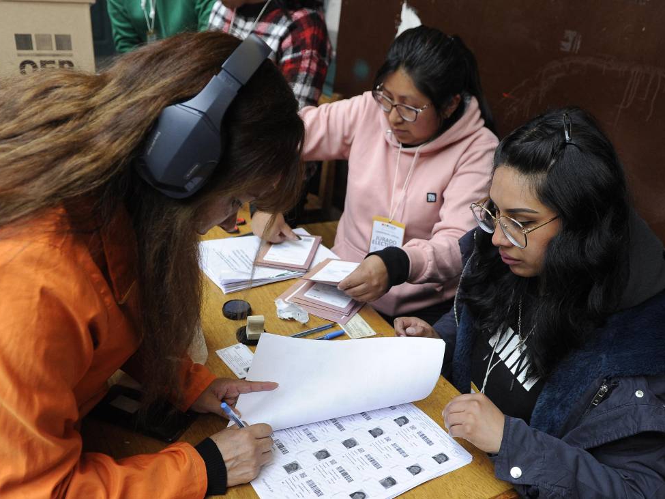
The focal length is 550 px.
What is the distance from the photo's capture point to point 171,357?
99 centimetres

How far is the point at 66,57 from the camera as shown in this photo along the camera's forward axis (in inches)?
91.0

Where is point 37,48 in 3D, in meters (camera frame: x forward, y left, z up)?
(2.24, 1.19, 0.81)

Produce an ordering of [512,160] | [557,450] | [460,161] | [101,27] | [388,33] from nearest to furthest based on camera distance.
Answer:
[557,450]
[512,160]
[460,161]
[388,33]
[101,27]

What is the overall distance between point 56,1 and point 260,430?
202 cm

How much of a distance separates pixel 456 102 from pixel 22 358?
1.59 m

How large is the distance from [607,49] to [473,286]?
1.03 metres

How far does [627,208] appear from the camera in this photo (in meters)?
1.14

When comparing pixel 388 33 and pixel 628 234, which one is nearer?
pixel 628 234

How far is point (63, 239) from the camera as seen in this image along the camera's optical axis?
2.38 ft

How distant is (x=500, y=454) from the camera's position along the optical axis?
3.27 feet

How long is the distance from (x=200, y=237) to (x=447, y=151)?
1224 millimetres

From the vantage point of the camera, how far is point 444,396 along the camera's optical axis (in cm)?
121

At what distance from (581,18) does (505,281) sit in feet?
3.66

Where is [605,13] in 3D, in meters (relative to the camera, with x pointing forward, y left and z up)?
(1.83, -0.92, 0.79)

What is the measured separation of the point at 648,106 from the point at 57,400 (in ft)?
6.05

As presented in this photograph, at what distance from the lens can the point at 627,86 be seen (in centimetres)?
180

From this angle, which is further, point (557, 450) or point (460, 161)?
point (460, 161)

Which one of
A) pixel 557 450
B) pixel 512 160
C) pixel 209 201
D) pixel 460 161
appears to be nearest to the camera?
pixel 209 201

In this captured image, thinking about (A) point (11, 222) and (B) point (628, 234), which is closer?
(A) point (11, 222)

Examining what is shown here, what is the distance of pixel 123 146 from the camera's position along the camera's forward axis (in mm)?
731

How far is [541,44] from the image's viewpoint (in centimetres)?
207

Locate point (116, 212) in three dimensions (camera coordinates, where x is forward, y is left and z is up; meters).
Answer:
(0.79, 0.31, 0.05)
